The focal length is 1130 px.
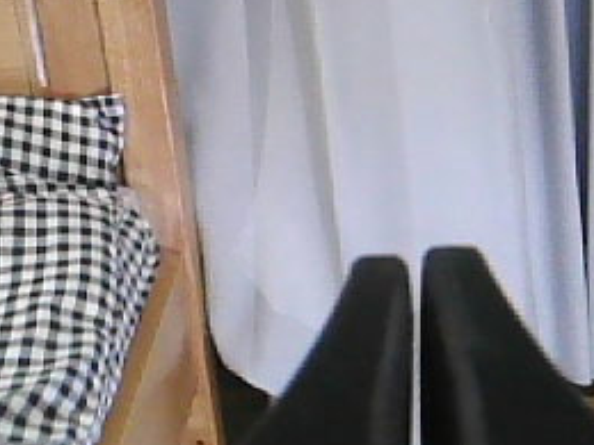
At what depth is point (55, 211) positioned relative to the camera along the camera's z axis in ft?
3.746

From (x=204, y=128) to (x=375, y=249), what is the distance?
0.250 m

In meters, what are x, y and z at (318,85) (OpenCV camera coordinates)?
(0.024, -0.154, 1.282)

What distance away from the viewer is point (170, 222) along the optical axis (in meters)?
1.318

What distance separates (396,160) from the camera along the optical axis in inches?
53.36

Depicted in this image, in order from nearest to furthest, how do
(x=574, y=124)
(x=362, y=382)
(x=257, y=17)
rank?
(x=362, y=382)
(x=257, y=17)
(x=574, y=124)

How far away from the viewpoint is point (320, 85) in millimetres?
1277

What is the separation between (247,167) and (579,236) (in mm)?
468

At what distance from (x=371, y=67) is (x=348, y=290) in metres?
1.216

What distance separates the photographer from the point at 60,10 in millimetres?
1223

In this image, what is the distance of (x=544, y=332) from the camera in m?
1.598

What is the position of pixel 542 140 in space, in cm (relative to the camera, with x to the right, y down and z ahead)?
(32.1, -10.4, 146.5)

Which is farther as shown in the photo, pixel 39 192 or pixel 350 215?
pixel 350 215

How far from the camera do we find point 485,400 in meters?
0.089

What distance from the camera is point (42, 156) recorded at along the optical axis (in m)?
1.233

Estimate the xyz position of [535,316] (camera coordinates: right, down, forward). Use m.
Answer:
(0.312, 0.123, 1.492)

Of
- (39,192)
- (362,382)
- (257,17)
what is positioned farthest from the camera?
(257,17)

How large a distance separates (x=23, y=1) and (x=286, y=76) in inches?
12.01

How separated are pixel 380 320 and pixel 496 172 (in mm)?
1273

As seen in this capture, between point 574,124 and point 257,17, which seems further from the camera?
point 574,124

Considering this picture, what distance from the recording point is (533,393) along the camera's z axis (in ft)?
0.296

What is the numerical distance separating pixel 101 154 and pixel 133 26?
0.466ft

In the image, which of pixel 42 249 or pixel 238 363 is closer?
pixel 42 249
